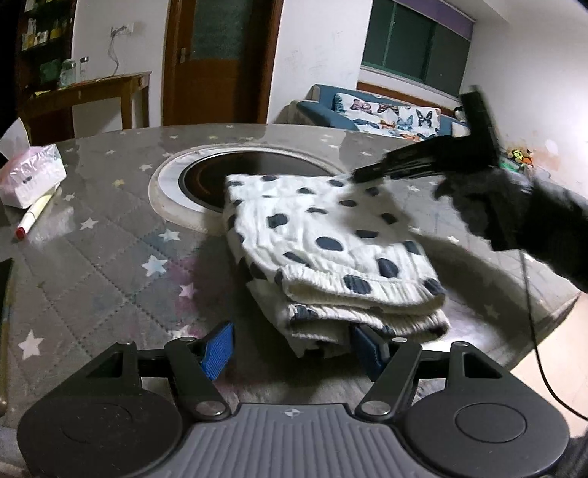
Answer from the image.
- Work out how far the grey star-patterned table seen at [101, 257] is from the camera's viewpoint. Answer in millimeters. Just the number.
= 215
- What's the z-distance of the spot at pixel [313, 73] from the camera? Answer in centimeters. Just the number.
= 210.3
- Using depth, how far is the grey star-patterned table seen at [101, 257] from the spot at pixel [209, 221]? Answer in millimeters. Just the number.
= 118
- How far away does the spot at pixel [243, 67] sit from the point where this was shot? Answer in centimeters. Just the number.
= 211.2
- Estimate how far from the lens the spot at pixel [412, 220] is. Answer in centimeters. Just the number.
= 35.2
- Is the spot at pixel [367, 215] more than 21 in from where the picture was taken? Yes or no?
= No.
